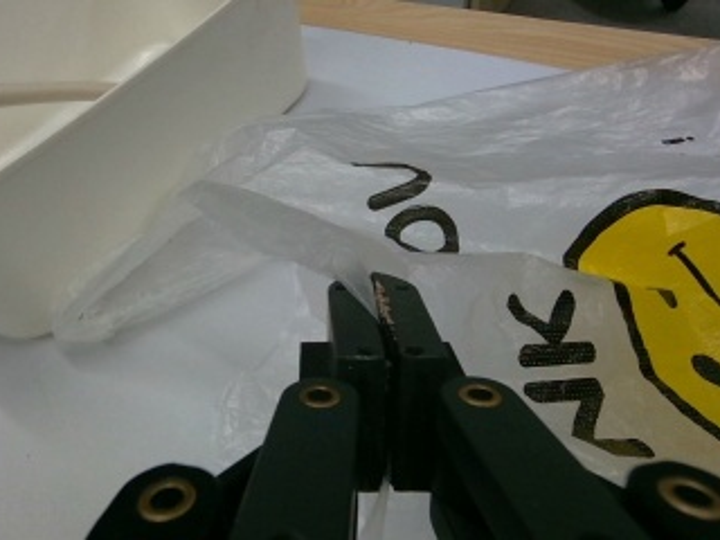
Does the point at 138,23 lie farther from the camera than the point at 73,138?

yes

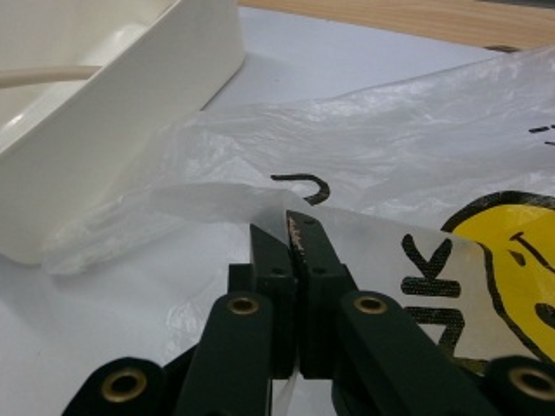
Does the point at 33,233 lie farther from the camera than the point at 335,127?

no

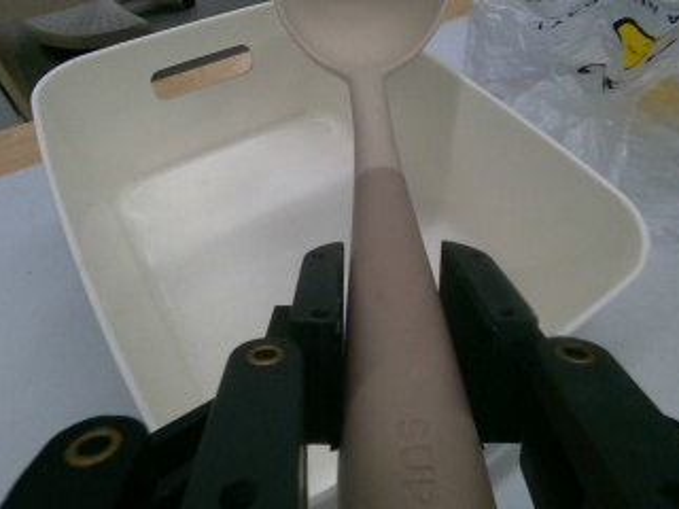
Does the point at 353,437 lie farther from the camera than the point at 631,24?

no

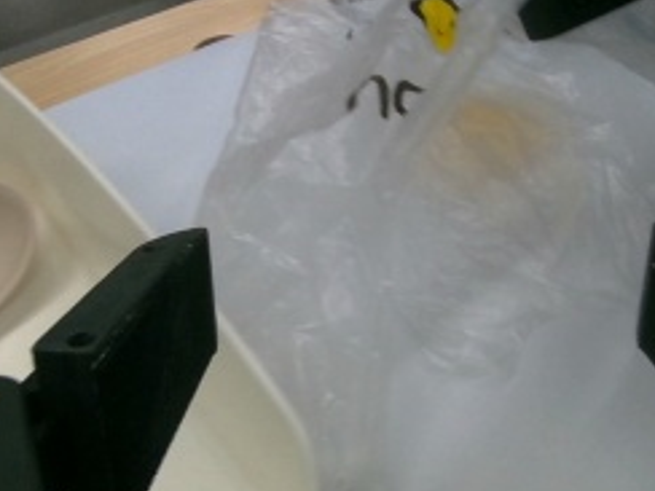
Does the point at 570,189 lie farther from the camera than the point at 618,457?

yes

